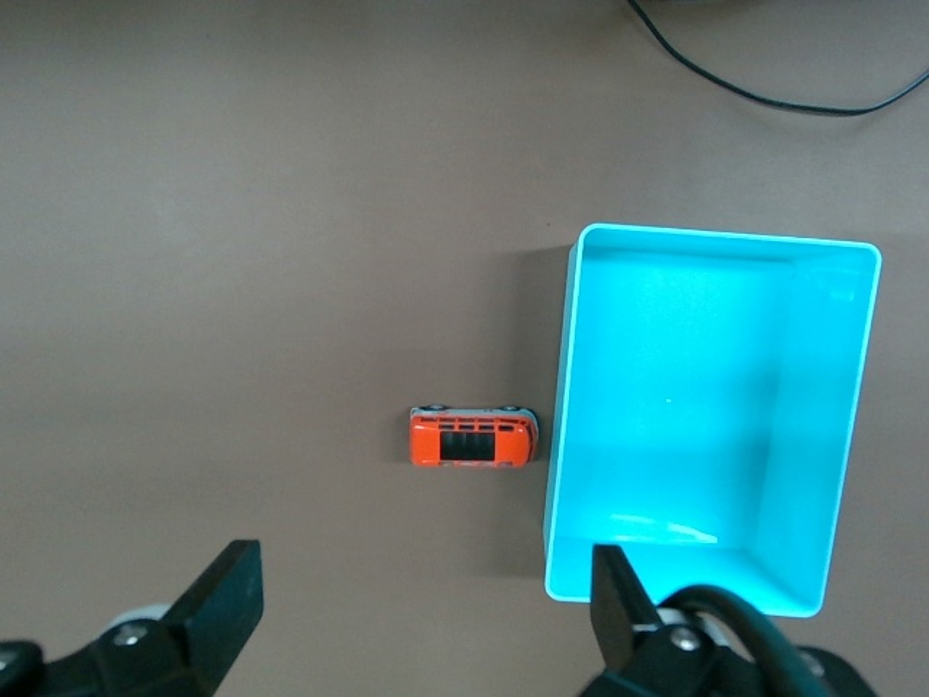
Measured from the fingertips, the small orange-red toy bus is 13.6 inches away.
